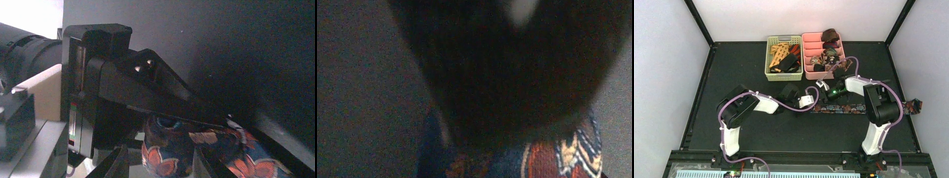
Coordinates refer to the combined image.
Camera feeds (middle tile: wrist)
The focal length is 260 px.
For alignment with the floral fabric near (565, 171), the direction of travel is right.
